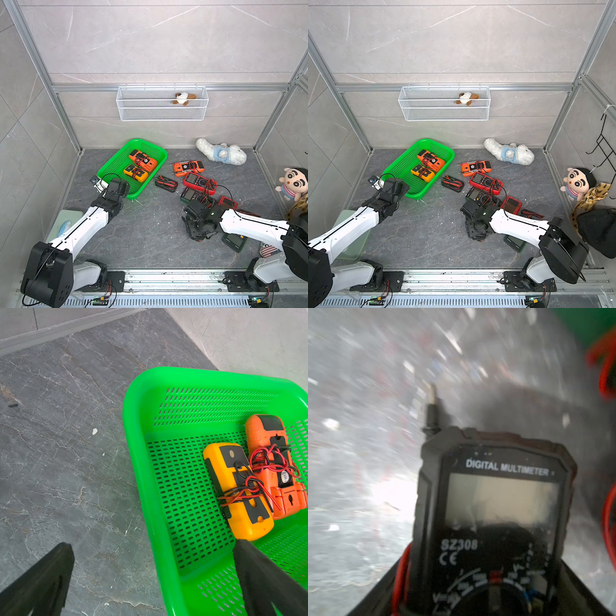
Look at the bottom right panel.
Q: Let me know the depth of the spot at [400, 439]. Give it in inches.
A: 4.8 in
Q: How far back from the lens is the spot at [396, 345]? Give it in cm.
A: 11.1 cm
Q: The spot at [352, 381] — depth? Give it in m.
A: 0.119 m
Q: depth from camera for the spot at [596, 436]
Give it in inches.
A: 3.9 in
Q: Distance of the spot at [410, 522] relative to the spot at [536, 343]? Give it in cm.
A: 13.8 cm
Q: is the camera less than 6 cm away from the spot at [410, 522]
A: no
